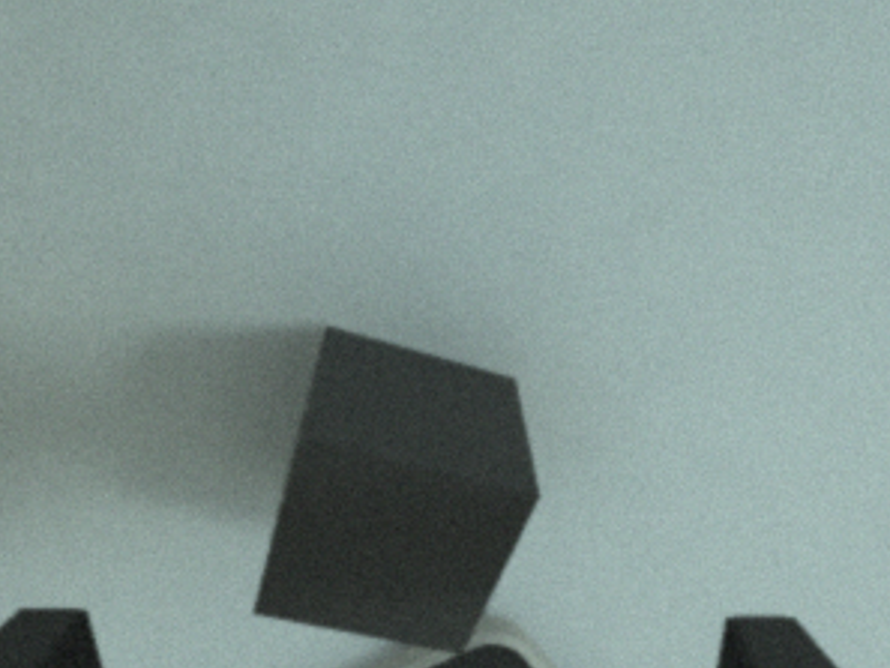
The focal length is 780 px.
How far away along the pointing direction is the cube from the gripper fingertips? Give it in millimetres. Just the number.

20

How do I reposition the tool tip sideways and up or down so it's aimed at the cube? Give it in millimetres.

left by 2, then up by 15

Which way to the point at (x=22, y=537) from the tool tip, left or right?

left

